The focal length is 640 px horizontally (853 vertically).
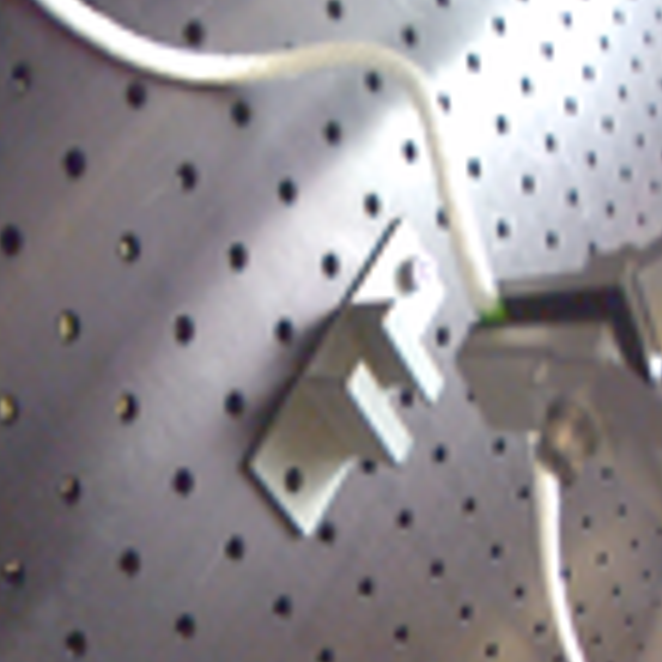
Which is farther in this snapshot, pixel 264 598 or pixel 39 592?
pixel 264 598

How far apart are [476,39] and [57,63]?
0.553ft

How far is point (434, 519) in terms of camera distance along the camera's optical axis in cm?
24.1

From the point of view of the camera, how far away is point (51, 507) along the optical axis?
164mm

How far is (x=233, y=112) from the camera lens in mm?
201

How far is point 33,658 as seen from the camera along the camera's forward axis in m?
0.159

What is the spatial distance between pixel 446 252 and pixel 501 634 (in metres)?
0.129

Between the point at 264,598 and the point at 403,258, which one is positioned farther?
the point at 403,258

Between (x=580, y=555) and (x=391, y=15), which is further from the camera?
(x=580, y=555)

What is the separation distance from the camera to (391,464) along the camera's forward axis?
19.8cm

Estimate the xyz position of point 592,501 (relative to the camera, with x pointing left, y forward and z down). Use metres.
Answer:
(-0.132, 0.302, 0.065)

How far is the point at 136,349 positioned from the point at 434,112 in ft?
0.314

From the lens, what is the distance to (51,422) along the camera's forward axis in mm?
164

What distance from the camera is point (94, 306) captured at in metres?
0.171

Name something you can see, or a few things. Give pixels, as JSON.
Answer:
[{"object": "cable", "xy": [294, 63]}]

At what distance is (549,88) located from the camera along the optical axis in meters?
0.281

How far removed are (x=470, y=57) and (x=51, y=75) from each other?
0.557 feet

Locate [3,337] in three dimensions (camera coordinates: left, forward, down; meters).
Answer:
(0.088, 0.157, 0.001)
